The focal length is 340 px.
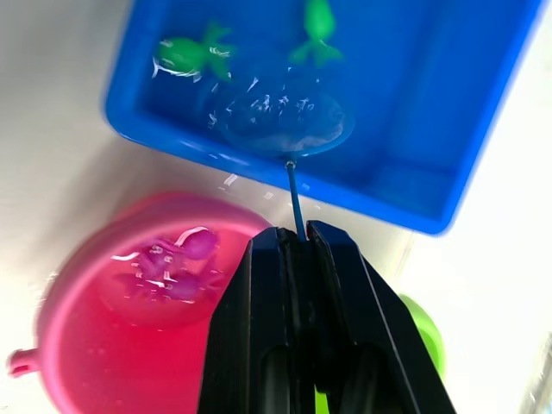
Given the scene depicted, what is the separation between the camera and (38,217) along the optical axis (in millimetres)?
185

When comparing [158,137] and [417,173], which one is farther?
[417,173]

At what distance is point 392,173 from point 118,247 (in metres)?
0.172

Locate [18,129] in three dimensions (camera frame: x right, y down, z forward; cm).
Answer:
(-13.2, -3.8, 17.1)

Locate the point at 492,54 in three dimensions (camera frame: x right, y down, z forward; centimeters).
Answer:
(12.7, -8.8, 19.7)

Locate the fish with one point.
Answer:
(183, 53)

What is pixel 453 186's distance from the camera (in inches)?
7.81

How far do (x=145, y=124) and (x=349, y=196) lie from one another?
0.106 meters

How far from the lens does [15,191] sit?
0.179 metres

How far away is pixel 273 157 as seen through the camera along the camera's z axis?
0.162m

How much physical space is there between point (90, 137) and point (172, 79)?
0.055 meters

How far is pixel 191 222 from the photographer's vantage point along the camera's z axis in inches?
5.78

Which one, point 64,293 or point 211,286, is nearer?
point 64,293

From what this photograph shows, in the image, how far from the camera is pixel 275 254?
7.2 cm

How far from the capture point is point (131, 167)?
19.0cm

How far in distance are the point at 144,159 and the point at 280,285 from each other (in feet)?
0.497

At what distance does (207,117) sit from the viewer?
0.598 feet
